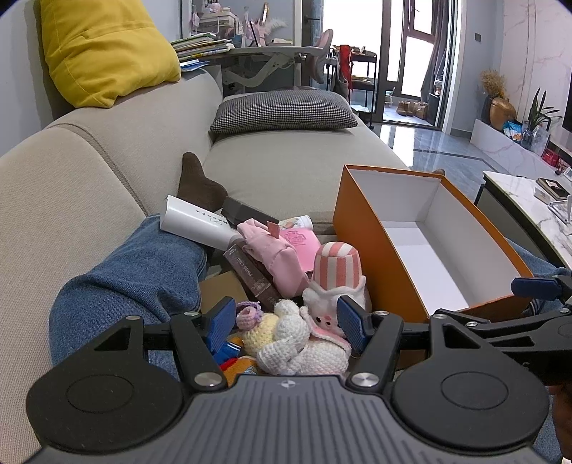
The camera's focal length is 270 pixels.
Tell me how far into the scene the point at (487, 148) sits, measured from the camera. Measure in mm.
Looking through the camera, the point at (487, 148) is about 2067 mm away.
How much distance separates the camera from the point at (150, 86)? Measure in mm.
The camera depth at the point at (150, 86) is 556 mm.
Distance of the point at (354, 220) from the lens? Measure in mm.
Measured from the camera, the point at (354, 220) is 386 mm away.
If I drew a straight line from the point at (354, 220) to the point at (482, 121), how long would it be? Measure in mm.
Going straight from the point at (354, 220) to the point at (482, 121) covers 2904 mm.
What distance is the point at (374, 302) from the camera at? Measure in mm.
By my estimate, the point at (374, 302) is 311 mm from the camera.
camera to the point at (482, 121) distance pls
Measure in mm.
The camera depth at the point at (482, 121) is 2120 mm.
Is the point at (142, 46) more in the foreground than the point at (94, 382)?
No
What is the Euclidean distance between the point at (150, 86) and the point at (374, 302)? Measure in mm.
From the point at (150, 86) to the point at (374, 302) it is 728 mm.
